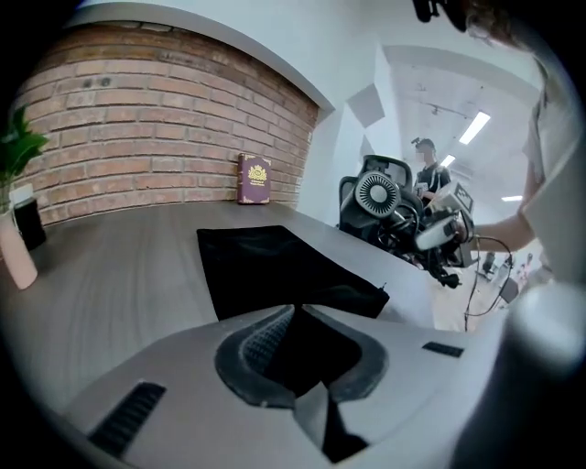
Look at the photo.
Q1. If you stretched a string from the bag at pixel (274, 266) straight to point (229, 118), how long would it be? A rough figure will do.
A1. 63 centimeters

Q2. What is the depth value of the bag at pixel (274, 266)? A rough figure will do.
A2. 26 centimeters

Q3. what depth is point (233, 334) at
A rough figure will do.
A3. 6 centimeters

Q4. Please determine how far apart point (233, 334) and point (369, 179) are. A rough figure will do.
A4. 22 centimeters

Q5. Give the depth of point (377, 217) relative to the camera. A rough figure will do.
A5. 18 centimeters

Q6. need distance point (195, 179) to point (377, 217)
A rough figure will do.
A6. 63 centimeters

Q7. How much further away from here is point (195, 179) than point (369, 179)? A rough figure will do.
A7. 29 centimeters

